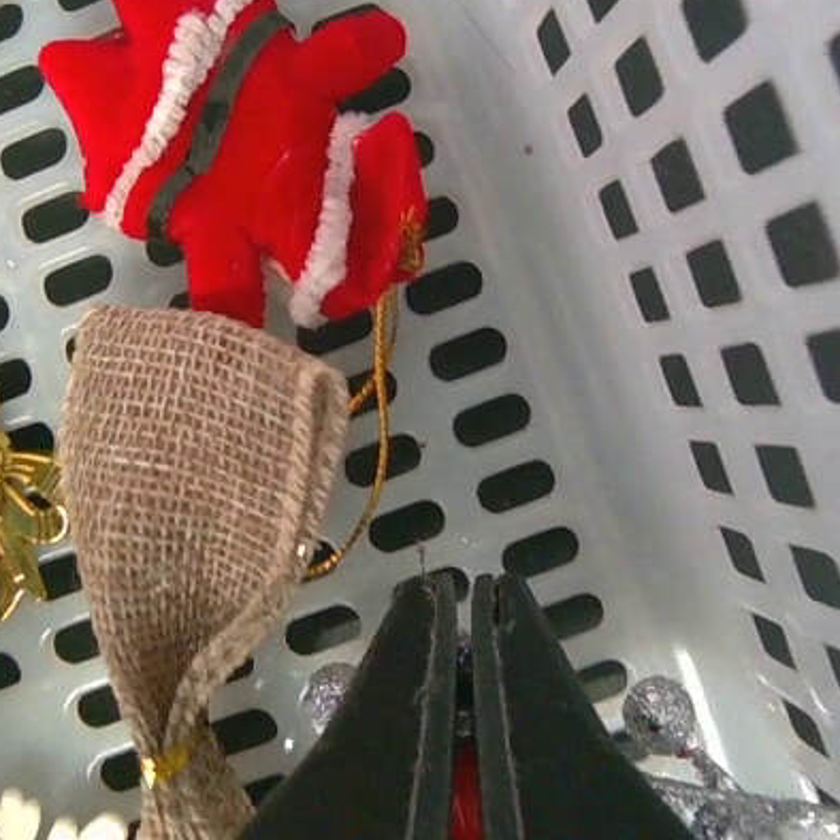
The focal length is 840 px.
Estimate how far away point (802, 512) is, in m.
0.081
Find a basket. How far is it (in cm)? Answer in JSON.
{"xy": [762, 361], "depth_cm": 7.9}
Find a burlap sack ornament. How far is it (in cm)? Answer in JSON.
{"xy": [203, 425], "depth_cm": 9.4}
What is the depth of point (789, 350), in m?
0.074
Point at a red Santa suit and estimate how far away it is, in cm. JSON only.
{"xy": [222, 152], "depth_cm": 10.1}
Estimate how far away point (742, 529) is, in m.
0.093
